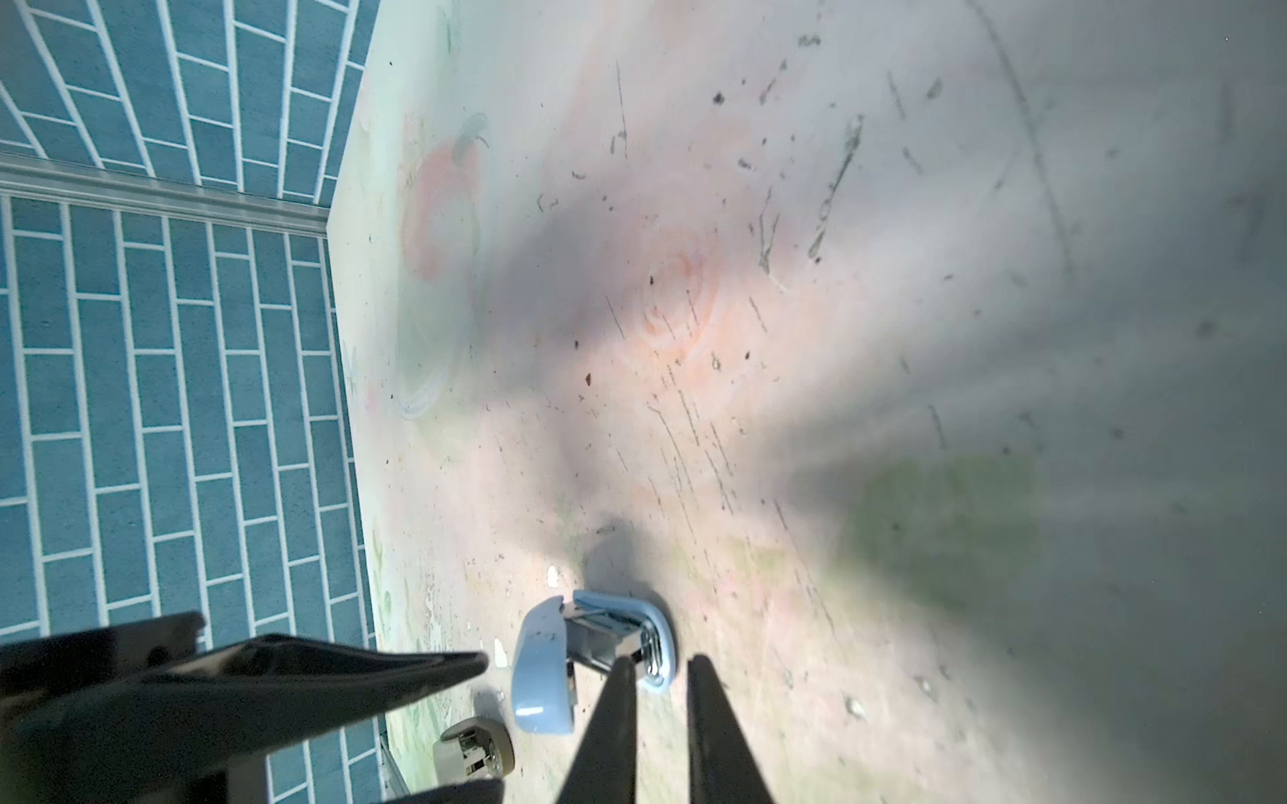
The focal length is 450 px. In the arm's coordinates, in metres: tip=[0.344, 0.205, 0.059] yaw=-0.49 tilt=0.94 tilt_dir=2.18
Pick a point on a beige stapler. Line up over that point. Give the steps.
Beige stapler: pixel (473, 756)
Where the gripper would land: (776, 611)
Error right in the image ≈ -0.197 m
Error up in the image ≈ -0.154 m
Image right, in the arm's axes = (cos(yaw), sin(yaw)) = (cos(-0.49), sin(-0.49)) = (0.882, -0.471)
Image up, in the arm's axes = (-sin(yaw), cos(yaw)) = (0.471, 0.882)
Move = error right * image right + error up * image up = -0.197 * (0.882, -0.471) + (-0.154) * (0.471, 0.882) = (-0.246, -0.043) m
Goal = tip + move = (0.344, 0.205) + (-0.246, -0.043) = (0.098, 0.162) m
Length of the move = sqrt((-0.246)^2 + (-0.043)^2) = 0.250 m
Lined up before the move (within 0.02 m)? 0.250 >= 0.02, so no
